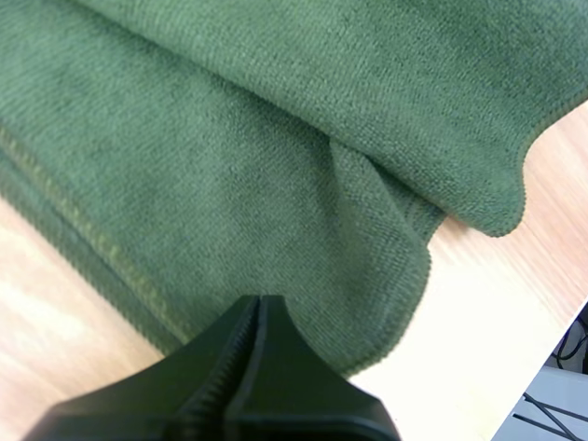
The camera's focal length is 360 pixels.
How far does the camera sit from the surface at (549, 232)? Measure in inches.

The range from the camera to the surface at (549, 232) is 6.9in.

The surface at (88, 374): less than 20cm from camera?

yes

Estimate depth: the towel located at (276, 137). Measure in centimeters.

The depth of the towel located at (276, 137) is 13.2cm.

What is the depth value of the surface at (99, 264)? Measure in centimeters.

The range from the camera to the surface at (99, 264) is 11.4cm.

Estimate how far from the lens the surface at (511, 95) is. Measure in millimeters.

Seen from the camera, the surface at (511, 95) lies at a depth of 146mm.

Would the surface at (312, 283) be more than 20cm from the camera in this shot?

no

